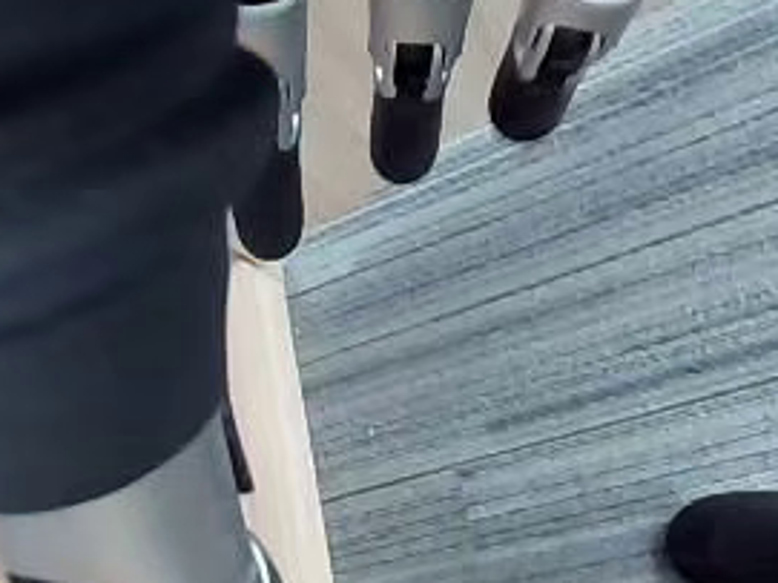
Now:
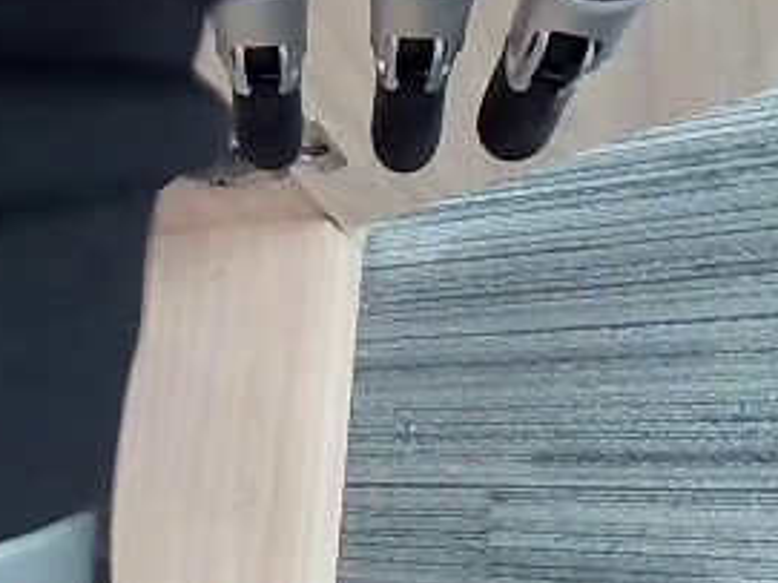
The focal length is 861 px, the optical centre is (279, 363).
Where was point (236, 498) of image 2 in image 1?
hidden
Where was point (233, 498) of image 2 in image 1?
hidden
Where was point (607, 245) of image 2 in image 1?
[504, 215]
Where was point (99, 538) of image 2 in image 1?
on the gripper
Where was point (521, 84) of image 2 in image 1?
on the gripper
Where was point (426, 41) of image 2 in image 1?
on the gripper
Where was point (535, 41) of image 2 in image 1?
on the gripper
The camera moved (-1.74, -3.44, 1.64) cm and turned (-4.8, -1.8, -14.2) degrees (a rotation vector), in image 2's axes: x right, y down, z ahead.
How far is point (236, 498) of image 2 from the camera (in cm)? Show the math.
Match in image 1: hidden, so can't triangulate
Estimated depth ≈ 65.5 cm
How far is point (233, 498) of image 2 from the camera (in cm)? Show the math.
Match in image 1: hidden, so can't triangulate
Estimated depth ≈ 65.5 cm
